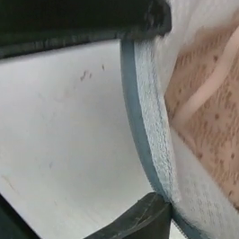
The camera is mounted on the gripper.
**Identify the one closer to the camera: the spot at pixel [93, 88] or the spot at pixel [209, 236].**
The spot at pixel [209, 236].

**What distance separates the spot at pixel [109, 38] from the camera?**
Approximately 15.0 cm.

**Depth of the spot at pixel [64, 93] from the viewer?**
Approximately 31.9 cm.

